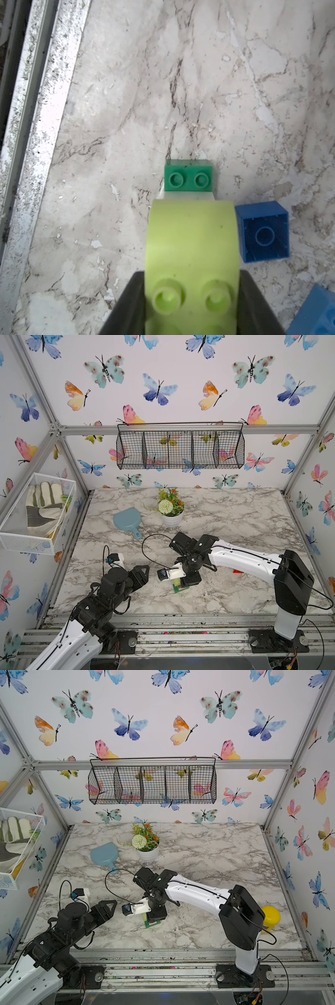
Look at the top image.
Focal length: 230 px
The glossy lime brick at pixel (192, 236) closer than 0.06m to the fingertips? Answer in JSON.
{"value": true}

